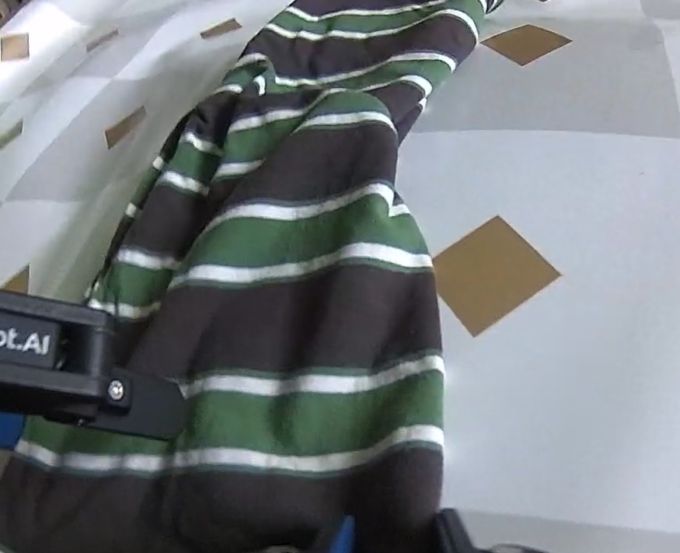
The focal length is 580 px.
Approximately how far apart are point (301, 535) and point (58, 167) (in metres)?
0.43

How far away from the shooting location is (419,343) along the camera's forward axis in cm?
19.5

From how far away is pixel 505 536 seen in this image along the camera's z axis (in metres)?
0.15

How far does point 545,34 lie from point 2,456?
391 mm

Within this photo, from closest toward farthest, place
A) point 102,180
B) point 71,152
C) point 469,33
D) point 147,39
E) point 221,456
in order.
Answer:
point 221,456 < point 469,33 < point 102,180 < point 71,152 < point 147,39

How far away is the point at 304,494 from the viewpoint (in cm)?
17.4

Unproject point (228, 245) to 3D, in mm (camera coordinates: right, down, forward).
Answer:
(-46, -14, 238)

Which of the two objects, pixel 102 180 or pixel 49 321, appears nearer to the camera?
pixel 49 321

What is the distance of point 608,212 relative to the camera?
222mm

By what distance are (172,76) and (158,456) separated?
16.26 inches

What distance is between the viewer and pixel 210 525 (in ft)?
0.57

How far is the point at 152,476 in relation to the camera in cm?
19.6

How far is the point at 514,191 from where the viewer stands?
0.24 metres

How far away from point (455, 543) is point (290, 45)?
0.33m

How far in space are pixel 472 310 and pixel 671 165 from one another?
0.400 feet

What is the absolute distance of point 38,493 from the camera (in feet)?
0.66

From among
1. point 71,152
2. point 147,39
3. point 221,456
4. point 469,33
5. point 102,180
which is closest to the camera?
point 221,456

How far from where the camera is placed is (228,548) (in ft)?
0.56

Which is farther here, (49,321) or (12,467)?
(12,467)

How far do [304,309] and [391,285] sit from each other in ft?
0.11

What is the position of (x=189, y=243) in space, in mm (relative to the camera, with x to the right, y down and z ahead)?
(-74, -18, 278)

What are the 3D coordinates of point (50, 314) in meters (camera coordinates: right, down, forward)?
(-0.059, 0.005, 0.107)

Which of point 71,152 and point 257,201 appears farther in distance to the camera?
point 71,152
